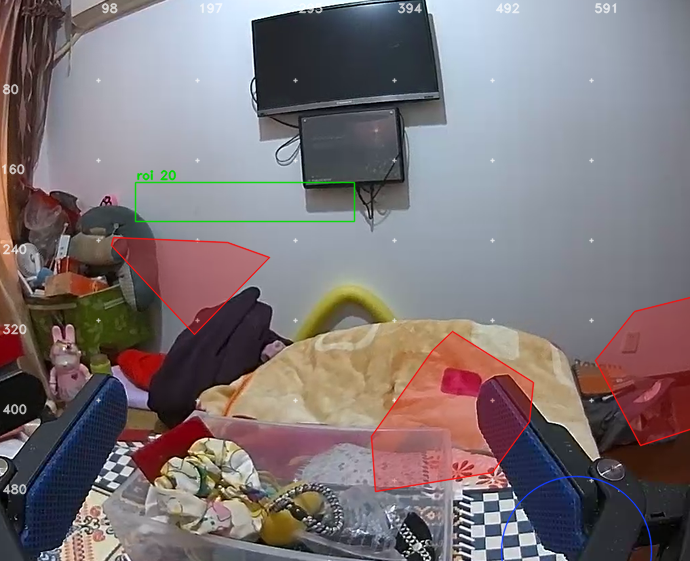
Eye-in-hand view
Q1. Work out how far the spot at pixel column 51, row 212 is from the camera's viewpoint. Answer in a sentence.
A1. The spot at pixel column 51, row 212 lies at roughly 1.69 m from the camera.

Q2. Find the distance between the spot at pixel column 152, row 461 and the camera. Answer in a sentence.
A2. The range from the camera to the spot at pixel column 152, row 461 is 0.27 m.

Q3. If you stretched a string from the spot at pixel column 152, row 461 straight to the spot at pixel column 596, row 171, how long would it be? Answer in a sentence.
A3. The 3D distance between the spot at pixel column 152, row 461 and the spot at pixel column 596, row 171 comes to 1.76 m.

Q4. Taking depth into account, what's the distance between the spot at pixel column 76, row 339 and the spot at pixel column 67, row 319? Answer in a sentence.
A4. The segment joining the spot at pixel column 76, row 339 and the spot at pixel column 67, row 319 has a length of 0.10 m.

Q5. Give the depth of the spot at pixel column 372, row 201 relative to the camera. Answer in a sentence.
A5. The image puts the spot at pixel column 372, row 201 at a depth of 1.64 m.

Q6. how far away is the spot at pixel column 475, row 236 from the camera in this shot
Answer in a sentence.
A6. Seen from the camera, the spot at pixel column 475, row 236 lies at a depth of 1.60 m.

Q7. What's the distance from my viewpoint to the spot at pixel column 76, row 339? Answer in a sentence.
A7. The image puts the spot at pixel column 76, row 339 at a depth of 1.44 m.

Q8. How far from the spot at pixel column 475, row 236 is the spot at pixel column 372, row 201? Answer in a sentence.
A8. The Euclidean distance from the spot at pixel column 372, row 201 to the spot at pixel column 475, row 236 measures 0.43 m.

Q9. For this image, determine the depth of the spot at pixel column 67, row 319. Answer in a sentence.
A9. As far as I can tell, the spot at pixel column 67, row 319 is 1.45 m from the camera.

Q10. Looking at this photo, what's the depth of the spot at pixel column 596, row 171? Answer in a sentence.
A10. The spot at pixel column 596, row 171 sits 1.45 m from the camera.

